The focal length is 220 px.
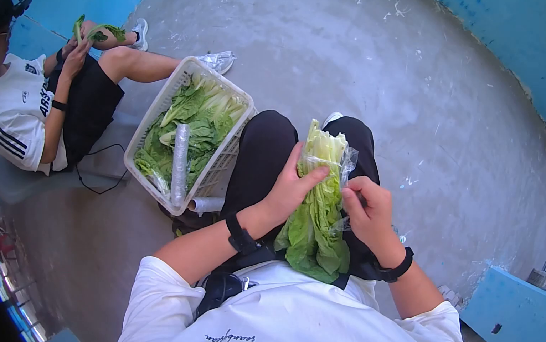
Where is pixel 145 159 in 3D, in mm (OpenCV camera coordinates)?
(-520, -32, 787)

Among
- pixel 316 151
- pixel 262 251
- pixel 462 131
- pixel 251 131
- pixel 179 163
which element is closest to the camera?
pixel 316 151

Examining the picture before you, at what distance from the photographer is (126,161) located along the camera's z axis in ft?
2.523

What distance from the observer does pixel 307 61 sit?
981mm

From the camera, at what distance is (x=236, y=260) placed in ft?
1.249

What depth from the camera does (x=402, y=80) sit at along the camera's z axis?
0.955 m

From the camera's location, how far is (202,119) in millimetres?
792

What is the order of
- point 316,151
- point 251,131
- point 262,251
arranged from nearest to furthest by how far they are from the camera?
point 316,151, point 262,251, point 251,131

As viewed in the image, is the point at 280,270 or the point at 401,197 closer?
the point at 280,270

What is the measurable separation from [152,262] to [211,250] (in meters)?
0.110

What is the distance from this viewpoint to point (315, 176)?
335mm

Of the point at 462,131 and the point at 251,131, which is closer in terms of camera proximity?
the point at 251,131

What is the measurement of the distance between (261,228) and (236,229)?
4.0cm

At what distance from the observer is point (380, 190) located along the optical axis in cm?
28.4

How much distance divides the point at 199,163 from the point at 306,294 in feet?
2.059

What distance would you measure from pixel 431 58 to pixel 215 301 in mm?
1516

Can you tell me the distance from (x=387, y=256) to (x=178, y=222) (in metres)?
0.967

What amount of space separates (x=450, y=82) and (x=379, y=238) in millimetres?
1283

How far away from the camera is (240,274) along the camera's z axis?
419 mm

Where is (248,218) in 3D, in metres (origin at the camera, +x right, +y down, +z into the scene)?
(-0.042, 0.077, 0.355)

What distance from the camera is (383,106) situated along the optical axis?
97.4 centimetres

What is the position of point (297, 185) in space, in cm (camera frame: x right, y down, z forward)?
(3.7, 2.2, 33.9)

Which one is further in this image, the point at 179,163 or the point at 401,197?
the point at 401,197
